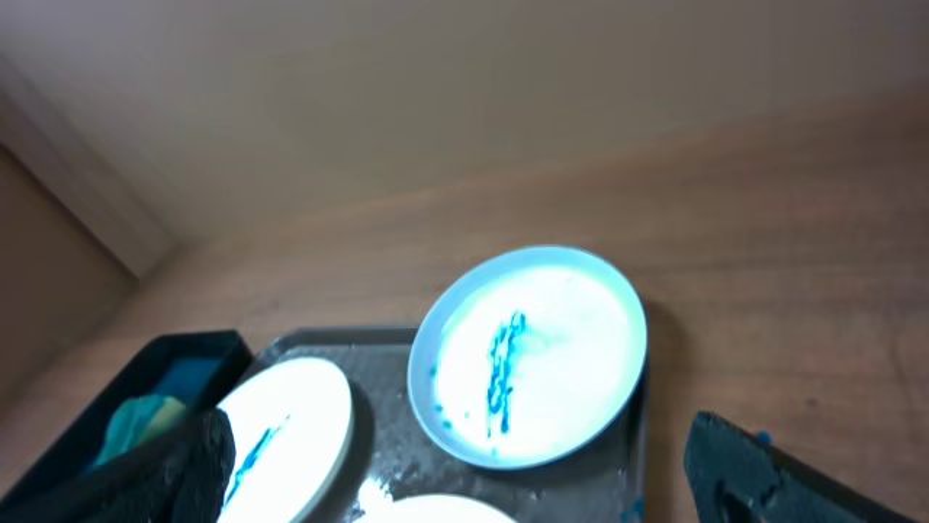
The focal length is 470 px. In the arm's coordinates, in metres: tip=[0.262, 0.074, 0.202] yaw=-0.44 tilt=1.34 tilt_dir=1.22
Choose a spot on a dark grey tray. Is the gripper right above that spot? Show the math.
Dark grey tray: at (585, 487)
Spot straight below the gripper: below the image
Offset right in the image: about -0.007 m
Offset up in the image: about 0.084 m
Image right, in the arm's axes = (cos(yaw), sin(yaw)) = (cos(-0.44), sin(-0.44)) = (0.905, -0.426)
Image up, in the arm's axes = (-sin(yaw), cos(yaw)) = (0.426, 0.905)
Move = offset right * image right + offset up * image up = -0.007 * (0.905, -0.426) + 0.084 * (0.426, 0.905) = (0.029, 0.079) m
Goal = tip + move = (0.262, 0.074) + (0.029, 0.079) = (0.291, 0.153) m
Length of the move = sqrt(0.029^2 + 0.079^2) = 0.084 m
Lined up (within 0.02 m)? 0.084 >= 0.02, so no
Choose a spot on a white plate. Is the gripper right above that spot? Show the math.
White plate: at (546, 298)
Spot straight below the gripper: below the image
Offset right in the image: about -0.005 m
Offset up in the image: about 0.231 m
Image right, in the arm's axes = (cos(yaw), sin(yaw)) = (cos(-0.44), sin(-0.44)) = (0.905, -0.426)
Image up, in the arm's axes = (-sin(yaw), cos(yaw)) = (0.426, 0.905)
Move = offset right * image right + offset up * image up = -0.005 * (0.905, -0.426) + 0.231 * (0.426, 0.905) = (0.094, 0.211) m
Goal = tip + move = (0.262, 0.074) + (0.094, 0.211) = (0.356, 0.285) m
Length of the move = sqrt(0.094^2 + 0.211^2) = 0.231 m
Lined up (within 0.02 m)? 0.231 >= 0.02, so no
